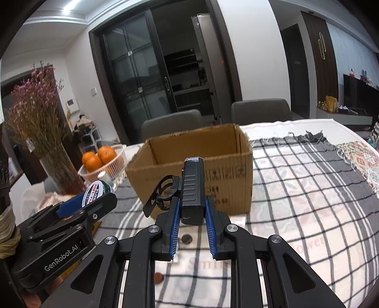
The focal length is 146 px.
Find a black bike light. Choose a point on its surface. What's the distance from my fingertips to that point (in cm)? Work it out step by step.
Where the fingertips would meet: pixel (192, 203), depth ≈ 12.9 cm
Black bike light: pixel (192, 189), depth ≈ 10.6 cm
Ahead = object depth - fingertip depth = 10.6 - 12.9 = -2.3 cm
Right of the fingertips ≈ 0.0 cm
Down from the fingertips ≈ -1.7 cm
Distance = √(ahead² + right² + down²) = √((-2.3)² + 0.0² + (-1.7)²) = 2.9 cm
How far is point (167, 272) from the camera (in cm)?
21.2
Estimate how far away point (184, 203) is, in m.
0.098
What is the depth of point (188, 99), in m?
3.226
